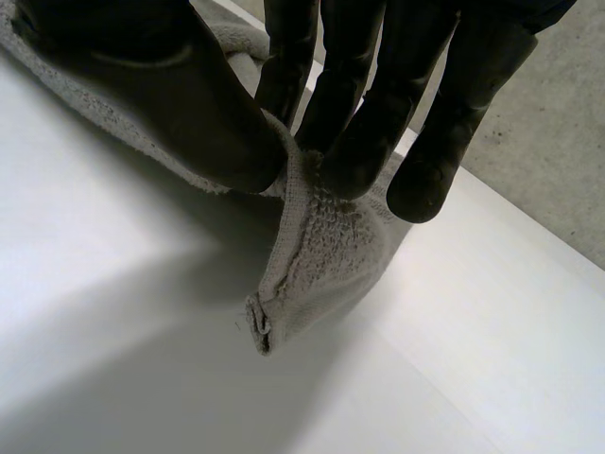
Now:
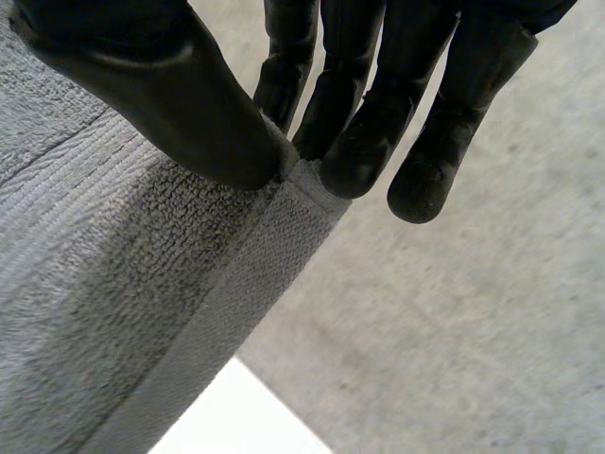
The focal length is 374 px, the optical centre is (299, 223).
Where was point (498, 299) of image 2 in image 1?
out of view
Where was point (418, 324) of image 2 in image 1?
out of view
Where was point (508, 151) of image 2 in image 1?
out of view
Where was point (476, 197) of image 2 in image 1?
out of view
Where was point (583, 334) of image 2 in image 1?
out of view
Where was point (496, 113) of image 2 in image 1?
out of view
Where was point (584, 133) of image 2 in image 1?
out of view
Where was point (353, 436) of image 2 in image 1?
out of view
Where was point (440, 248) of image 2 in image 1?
out of view
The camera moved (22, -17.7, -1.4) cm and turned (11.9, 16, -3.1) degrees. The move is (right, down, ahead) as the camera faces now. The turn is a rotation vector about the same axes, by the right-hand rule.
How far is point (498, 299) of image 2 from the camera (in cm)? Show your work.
In image 1: out of view, so can't triangulate
Depth by eye ~ 58.8 cm
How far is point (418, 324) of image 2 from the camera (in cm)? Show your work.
In image 1: out of view, so can't triangulate
Depth by eye ~ 62.4 cm
